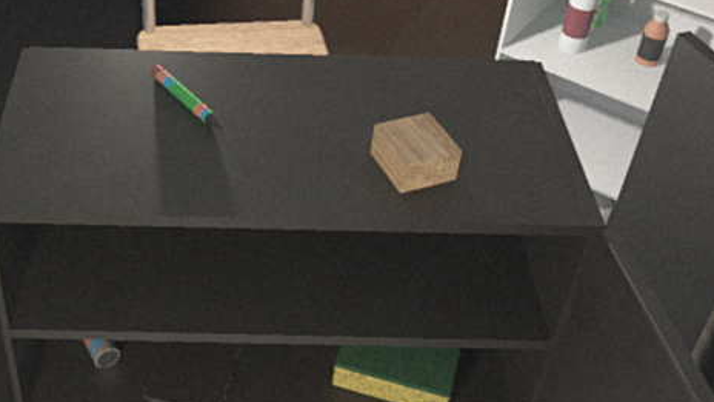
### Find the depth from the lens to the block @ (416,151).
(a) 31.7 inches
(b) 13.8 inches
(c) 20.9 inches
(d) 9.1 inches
a

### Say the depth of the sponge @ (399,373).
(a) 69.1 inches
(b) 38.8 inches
b

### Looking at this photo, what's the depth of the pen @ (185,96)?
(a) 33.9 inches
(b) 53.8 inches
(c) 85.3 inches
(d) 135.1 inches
a

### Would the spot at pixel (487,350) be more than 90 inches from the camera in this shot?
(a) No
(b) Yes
a

